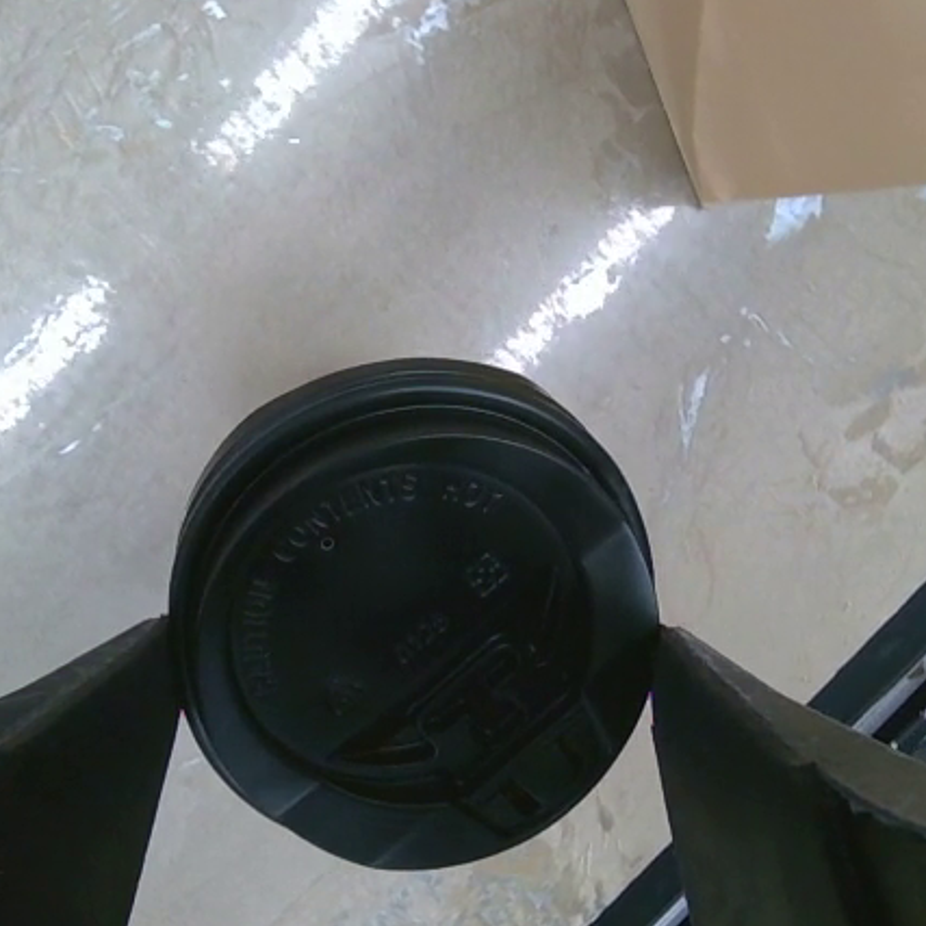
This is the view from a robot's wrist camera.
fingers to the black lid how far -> It's 2.0 cm.
